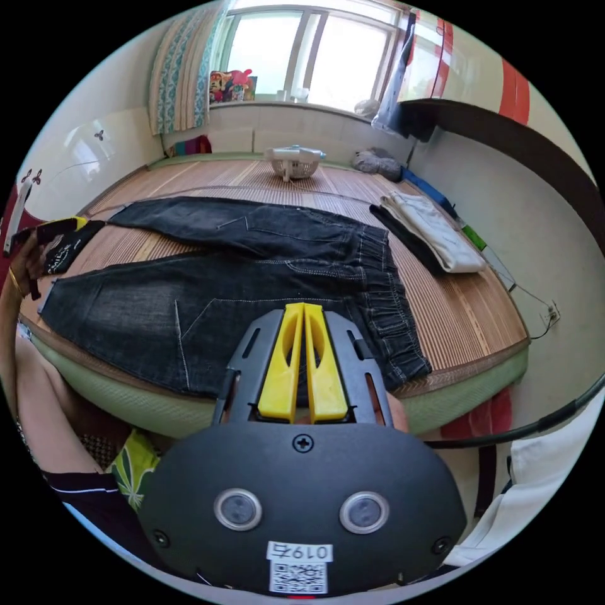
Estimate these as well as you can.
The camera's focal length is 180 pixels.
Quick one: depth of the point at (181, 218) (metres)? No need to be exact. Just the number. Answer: 0.43
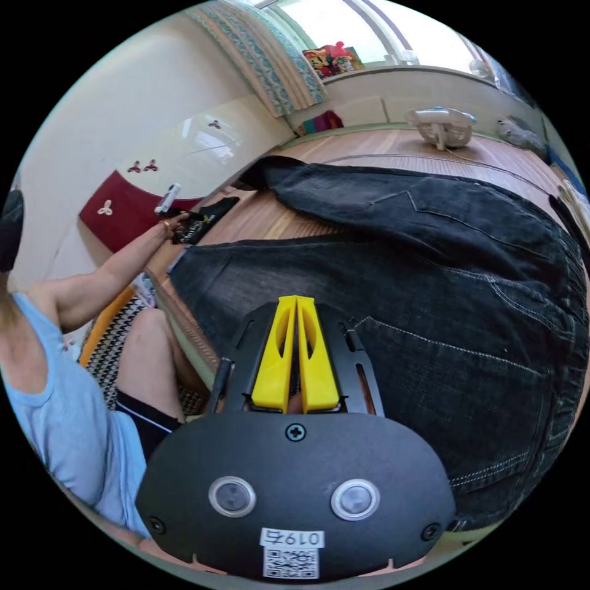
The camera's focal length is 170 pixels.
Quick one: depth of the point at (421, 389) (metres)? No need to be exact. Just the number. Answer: 0.12
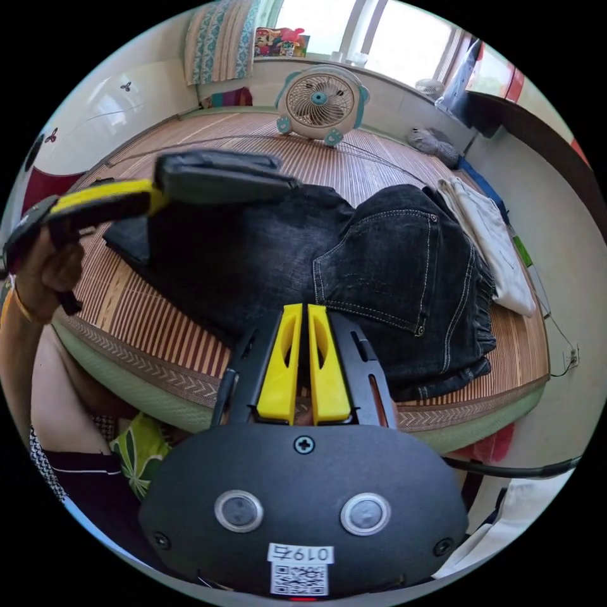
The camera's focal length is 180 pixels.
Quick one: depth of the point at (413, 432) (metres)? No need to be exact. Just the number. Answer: 0.17
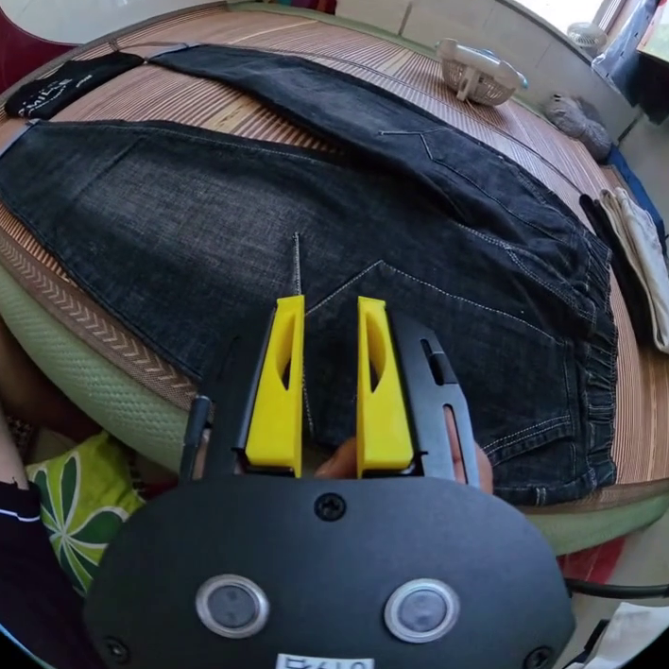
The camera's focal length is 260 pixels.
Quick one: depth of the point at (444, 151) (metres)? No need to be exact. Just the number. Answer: 0.32
